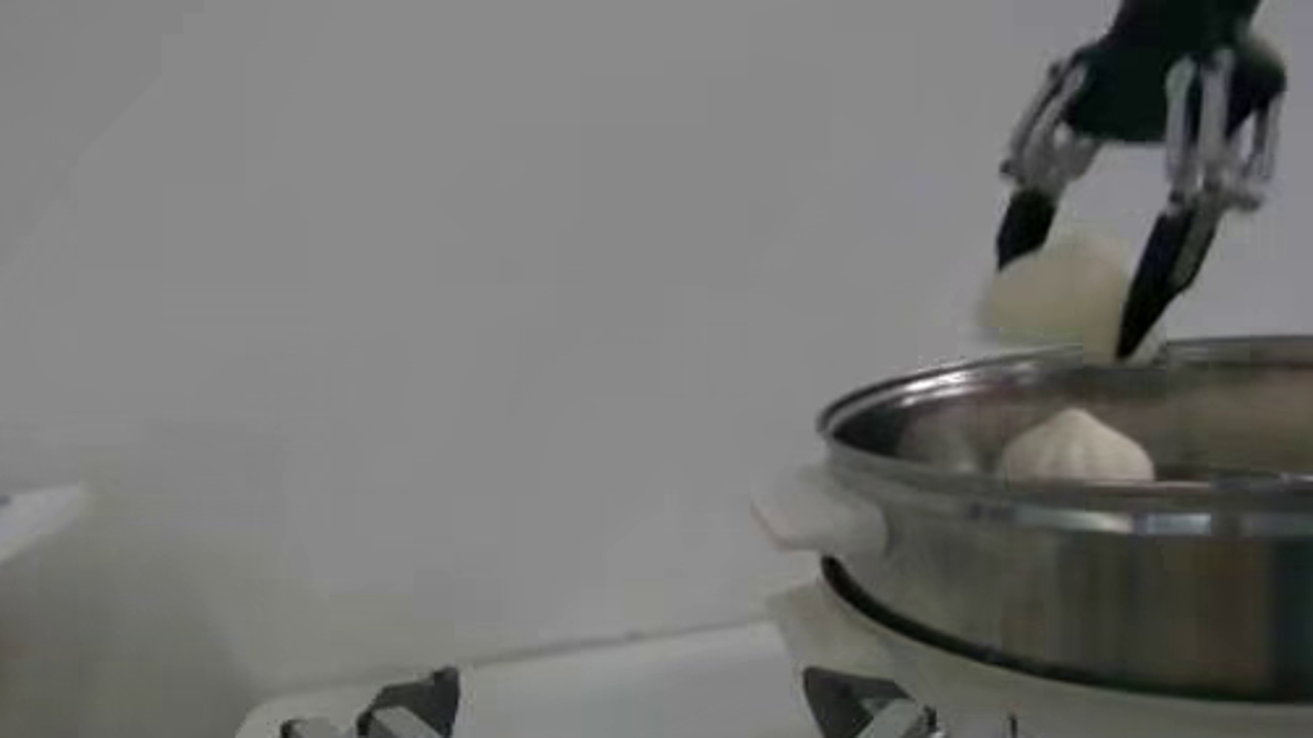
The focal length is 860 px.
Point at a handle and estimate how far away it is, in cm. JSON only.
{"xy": [817, 514], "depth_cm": 36.1}
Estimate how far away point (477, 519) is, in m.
0.69
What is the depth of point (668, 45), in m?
0.62
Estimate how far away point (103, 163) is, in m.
0.61
